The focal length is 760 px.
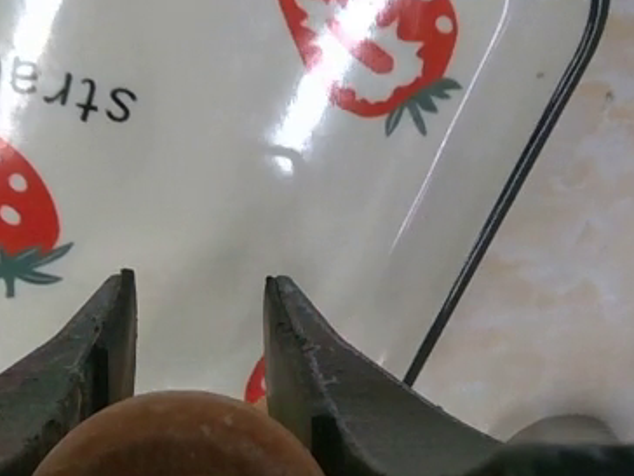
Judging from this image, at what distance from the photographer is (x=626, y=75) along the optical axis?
0.831 ft

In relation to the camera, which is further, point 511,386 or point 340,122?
point 511,386

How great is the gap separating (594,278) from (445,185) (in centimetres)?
7.5

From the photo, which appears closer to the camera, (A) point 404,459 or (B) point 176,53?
(A) point 404,459

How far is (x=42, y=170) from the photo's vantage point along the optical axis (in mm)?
232

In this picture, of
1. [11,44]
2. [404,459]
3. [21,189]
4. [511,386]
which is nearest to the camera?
[404,459]

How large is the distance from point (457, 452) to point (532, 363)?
247 mm

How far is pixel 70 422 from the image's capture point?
0.08 m

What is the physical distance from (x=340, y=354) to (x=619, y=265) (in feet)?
0.71

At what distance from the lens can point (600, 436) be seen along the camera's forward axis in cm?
32.5

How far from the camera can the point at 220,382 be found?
285mm

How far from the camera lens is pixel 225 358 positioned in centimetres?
27.9

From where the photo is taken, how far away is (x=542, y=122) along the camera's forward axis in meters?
0.25

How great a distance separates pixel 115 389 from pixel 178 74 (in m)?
0.15

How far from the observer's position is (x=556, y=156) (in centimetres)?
26.3

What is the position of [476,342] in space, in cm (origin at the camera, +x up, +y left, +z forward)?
(-3.9, -5.9, 29.7)

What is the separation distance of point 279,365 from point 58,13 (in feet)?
0.47

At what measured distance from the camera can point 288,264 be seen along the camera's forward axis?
0.26 m

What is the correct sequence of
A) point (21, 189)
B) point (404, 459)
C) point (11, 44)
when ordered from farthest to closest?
point (21, 189) → point (11, 44) → point (404, 459)

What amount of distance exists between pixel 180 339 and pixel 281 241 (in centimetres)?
5.3

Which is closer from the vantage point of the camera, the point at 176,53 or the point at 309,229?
the point at 176,53

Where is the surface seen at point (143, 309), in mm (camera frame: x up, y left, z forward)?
(-25, 62, 263)

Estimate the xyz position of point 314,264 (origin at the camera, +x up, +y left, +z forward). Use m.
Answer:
(-0.009, 0.002, 0.266)
